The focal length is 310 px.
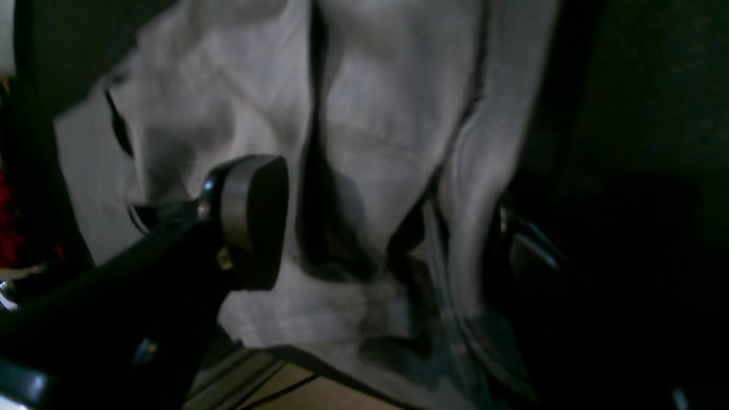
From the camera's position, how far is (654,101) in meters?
0.06

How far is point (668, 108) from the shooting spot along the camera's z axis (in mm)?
64
